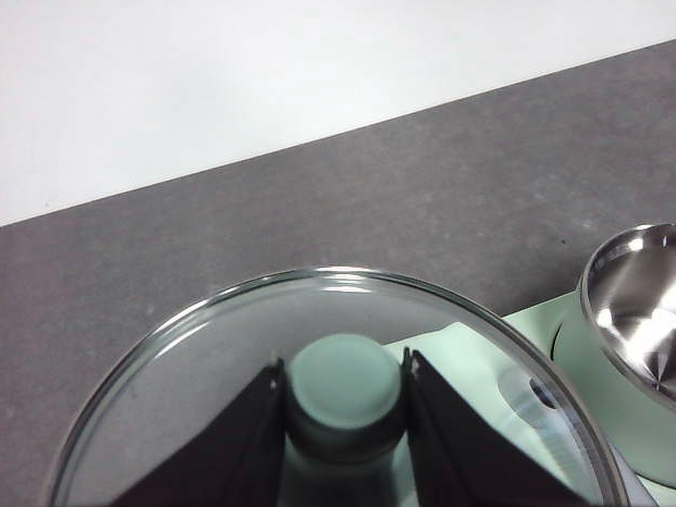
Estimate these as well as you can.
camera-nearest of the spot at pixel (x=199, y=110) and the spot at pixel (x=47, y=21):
spot at pixel (x=47, y=21)
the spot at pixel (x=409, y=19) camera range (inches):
24.0
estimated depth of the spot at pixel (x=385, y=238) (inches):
21.7
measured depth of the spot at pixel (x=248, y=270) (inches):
20.9
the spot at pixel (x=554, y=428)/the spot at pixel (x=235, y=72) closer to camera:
spot at pixel (x=554, y=428)
